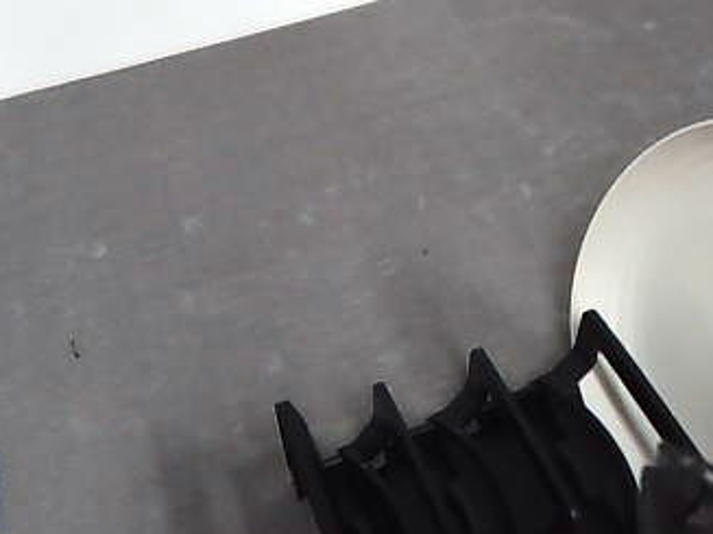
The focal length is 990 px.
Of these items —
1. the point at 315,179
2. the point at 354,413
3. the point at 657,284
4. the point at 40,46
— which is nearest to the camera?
the point at 657,284

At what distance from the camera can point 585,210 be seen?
680mm

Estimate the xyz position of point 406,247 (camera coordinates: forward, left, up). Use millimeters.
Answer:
(671, -34, 13)

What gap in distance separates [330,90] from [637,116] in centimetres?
23.5

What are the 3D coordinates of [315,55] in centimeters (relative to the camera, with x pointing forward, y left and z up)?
(82.2, 3.4, 17.5)

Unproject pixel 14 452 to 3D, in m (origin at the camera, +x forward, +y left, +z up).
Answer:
(0.581, 0.203, -0.110)

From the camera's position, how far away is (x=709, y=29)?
0.799 metres

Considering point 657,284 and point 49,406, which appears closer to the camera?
point 657,284

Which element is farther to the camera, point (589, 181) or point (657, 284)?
point (589, 181)

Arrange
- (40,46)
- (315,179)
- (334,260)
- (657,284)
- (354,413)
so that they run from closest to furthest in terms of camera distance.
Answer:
(657,284) → (354,413) → (334,260) → (315,179) → (40,46)

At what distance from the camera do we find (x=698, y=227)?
51.0 cm

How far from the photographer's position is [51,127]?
786 mm

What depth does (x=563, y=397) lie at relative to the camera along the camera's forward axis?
0.547 meters

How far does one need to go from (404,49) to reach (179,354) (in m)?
0.342

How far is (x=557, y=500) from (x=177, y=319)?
0.275 metres

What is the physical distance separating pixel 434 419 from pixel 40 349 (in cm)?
26.3

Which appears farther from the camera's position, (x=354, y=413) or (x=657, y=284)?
(x=354, y=413)

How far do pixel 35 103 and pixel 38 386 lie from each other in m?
0.294

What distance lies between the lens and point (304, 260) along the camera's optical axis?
0.668 meters

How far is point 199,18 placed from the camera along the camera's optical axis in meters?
0.830

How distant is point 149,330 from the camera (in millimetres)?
637

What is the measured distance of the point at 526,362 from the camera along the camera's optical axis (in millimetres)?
600

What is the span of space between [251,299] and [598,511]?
0.258m
